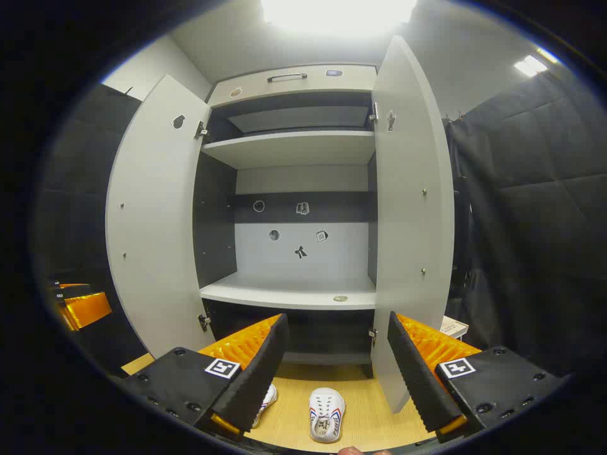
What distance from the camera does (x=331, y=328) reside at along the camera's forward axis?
1.870 ft

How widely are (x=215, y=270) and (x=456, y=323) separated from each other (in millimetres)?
849

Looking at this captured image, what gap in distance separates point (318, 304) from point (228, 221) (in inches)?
18.35

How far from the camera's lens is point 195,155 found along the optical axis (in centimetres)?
45.1

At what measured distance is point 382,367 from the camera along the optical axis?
289mm

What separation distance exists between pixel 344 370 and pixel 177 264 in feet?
1.90

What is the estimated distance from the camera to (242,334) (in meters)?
0.11

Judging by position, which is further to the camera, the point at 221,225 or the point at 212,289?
the point at 221,225

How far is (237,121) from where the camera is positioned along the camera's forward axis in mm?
590

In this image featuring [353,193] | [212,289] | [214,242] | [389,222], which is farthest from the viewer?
[353,193]

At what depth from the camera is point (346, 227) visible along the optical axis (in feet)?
2.27

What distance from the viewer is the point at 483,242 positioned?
680 mm

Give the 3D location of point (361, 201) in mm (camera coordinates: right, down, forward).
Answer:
(206, -105, 684)

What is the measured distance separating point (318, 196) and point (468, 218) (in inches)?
31.66

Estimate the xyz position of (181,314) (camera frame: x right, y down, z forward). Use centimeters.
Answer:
(-30.6, 22.6, 37.2)

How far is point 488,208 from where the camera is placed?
0.64 m

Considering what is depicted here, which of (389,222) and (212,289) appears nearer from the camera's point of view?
(389,222)

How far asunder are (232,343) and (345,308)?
36.1cm

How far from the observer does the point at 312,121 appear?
62.4 cm

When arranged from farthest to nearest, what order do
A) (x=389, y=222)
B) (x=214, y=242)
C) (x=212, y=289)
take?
(x=214, y=242), (x=212, y=289), (x=389, y=222)

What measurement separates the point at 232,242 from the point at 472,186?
1.18 m

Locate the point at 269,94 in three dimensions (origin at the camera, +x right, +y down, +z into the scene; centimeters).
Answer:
(-11.6, -42.1, 44.2)

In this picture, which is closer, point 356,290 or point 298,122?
point 356,290
